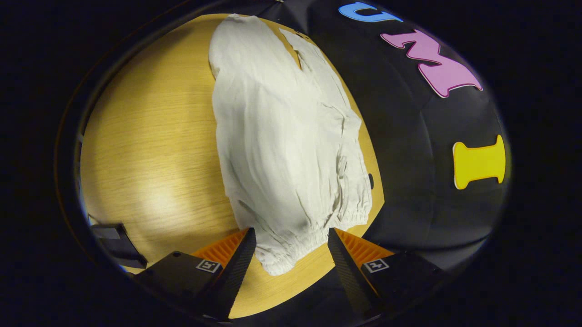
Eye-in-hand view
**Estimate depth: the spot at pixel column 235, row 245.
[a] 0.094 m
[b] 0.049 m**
[a]

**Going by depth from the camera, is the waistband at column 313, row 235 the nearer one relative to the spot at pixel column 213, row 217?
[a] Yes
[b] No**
[b]

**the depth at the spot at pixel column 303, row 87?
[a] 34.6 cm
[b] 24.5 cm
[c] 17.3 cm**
[b]

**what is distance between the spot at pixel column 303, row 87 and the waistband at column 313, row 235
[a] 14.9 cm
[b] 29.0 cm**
[b]

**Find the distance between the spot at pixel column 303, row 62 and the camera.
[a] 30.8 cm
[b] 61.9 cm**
[a]

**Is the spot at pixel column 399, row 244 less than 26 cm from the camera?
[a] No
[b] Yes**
[a]

